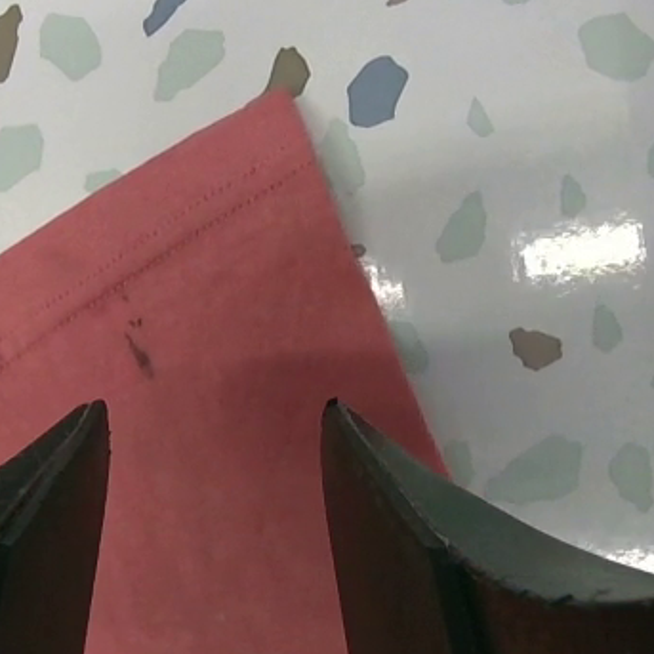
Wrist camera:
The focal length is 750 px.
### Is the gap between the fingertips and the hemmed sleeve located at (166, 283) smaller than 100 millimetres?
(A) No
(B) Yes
B

